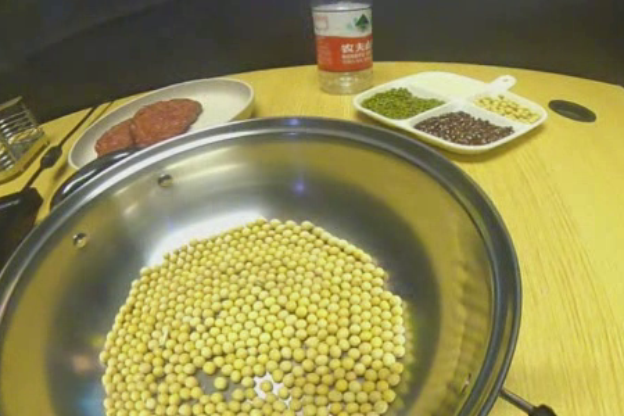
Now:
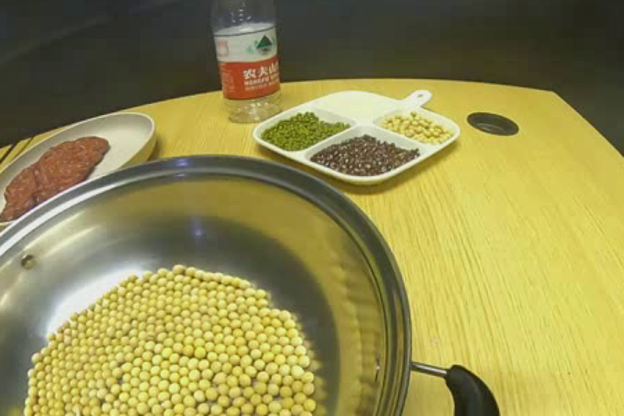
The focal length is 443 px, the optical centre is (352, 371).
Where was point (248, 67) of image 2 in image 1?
[347, 42]
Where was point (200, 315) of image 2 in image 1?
[327, 252]
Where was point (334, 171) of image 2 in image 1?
[439, 139]
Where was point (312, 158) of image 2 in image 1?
[415, 127]
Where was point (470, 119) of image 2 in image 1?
[552, 106]
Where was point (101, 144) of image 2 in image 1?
[195, 106]
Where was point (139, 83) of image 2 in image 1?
[226, 55]
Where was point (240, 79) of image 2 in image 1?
[338, 53]
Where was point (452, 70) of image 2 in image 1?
[531, 60]
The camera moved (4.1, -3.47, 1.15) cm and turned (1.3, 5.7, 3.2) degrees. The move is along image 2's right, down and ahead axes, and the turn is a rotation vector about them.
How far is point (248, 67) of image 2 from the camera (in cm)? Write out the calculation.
Match in image 1: (347, 42)
Lens distortion: too large to triangulate
Estimated depth ≈ 32.9 cm
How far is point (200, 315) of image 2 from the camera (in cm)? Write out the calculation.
Match in image 1: (327, 252)
Lens distortion: too large to triangulate
Estimated depth ≈ 23.1 cm
